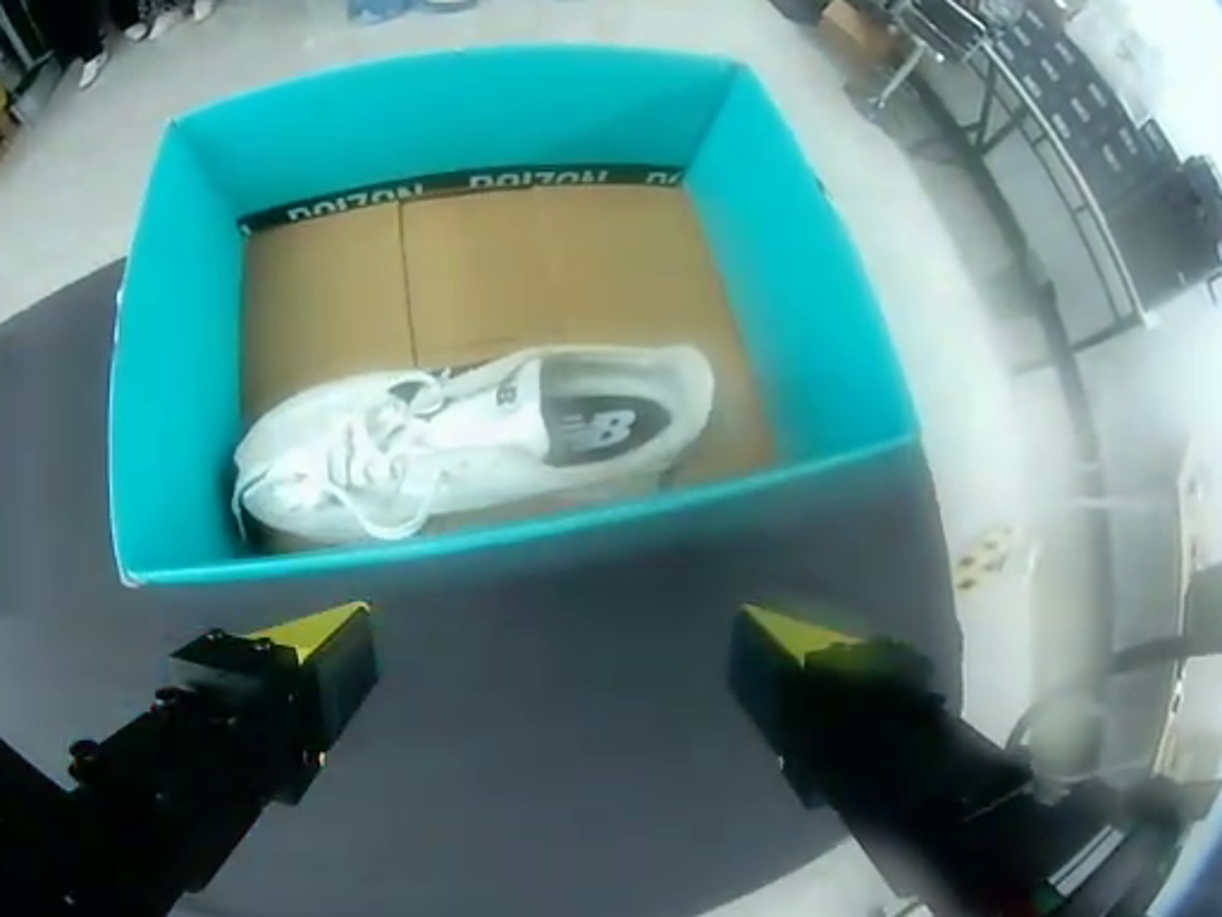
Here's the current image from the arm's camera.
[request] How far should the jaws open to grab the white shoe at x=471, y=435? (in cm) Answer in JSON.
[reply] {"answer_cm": 7.1}
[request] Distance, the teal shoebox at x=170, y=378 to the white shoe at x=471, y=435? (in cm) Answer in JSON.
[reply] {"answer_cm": 18.1}
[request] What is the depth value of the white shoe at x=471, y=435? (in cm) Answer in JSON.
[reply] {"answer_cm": 24.0}
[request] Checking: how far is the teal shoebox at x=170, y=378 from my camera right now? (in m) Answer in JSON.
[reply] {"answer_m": 0.222}
